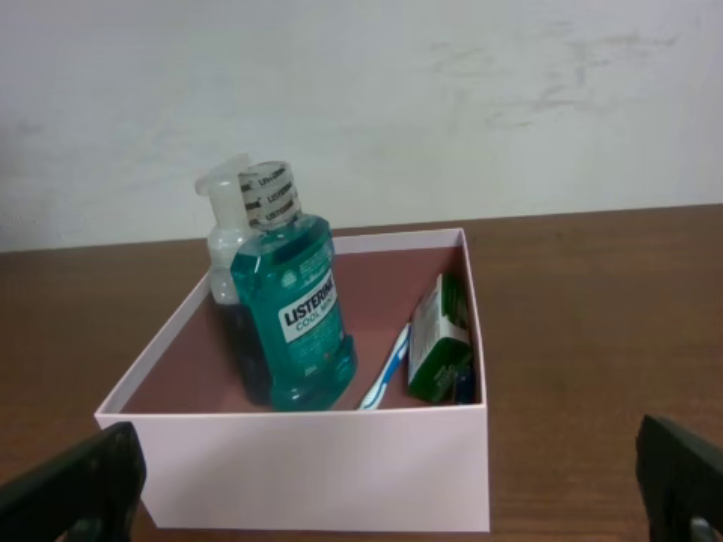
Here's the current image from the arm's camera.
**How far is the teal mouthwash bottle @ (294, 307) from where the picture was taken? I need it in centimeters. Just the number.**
30.4

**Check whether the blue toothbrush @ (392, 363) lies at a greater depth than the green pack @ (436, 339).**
yes

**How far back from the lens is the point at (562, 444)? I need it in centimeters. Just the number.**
29.7

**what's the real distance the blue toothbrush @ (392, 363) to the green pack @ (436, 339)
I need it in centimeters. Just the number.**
7.0

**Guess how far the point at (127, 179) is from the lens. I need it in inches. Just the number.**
26.3

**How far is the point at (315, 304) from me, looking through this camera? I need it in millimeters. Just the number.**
316

